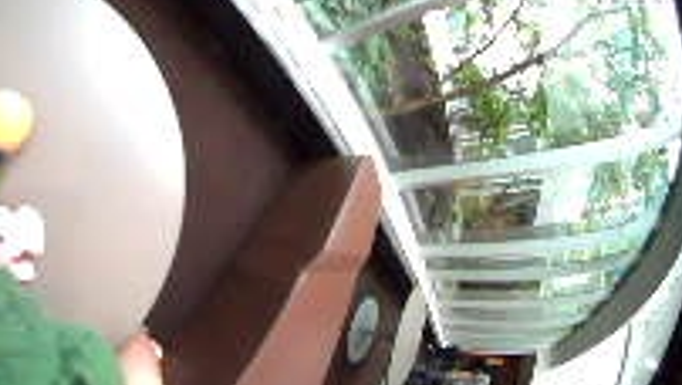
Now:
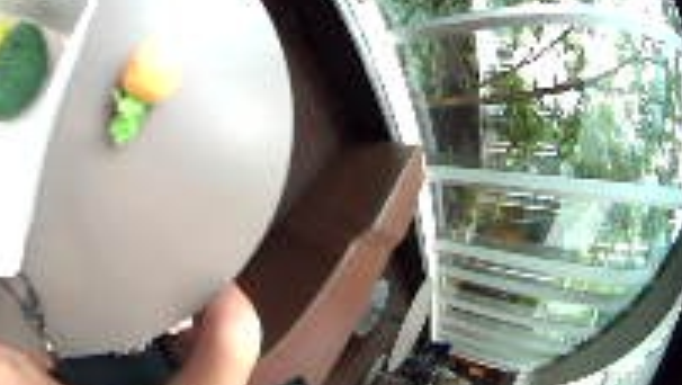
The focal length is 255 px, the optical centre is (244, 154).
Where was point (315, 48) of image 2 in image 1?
[246, 74]
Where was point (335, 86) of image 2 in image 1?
[274, 108]
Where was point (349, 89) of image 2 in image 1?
[287, 109]
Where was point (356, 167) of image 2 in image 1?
[304, 189]
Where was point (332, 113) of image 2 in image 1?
[274, 137]
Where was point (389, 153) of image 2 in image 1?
[338, 168]
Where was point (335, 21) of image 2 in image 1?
[256, 44]
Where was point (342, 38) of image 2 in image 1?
[265, 60]
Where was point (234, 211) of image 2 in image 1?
[119, 258]
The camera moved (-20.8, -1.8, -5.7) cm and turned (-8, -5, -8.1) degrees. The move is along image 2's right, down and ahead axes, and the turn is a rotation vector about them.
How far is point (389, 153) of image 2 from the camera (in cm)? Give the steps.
Match in image 1: (338, 168)
Lens distortion: too large to triangulate
Depth by eye ~ 124.8 cm
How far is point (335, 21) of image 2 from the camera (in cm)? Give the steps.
Match in image 1: (256, 44)
Lens distortion: too large to triangulate
Depth by eye ~ 115.9 cm
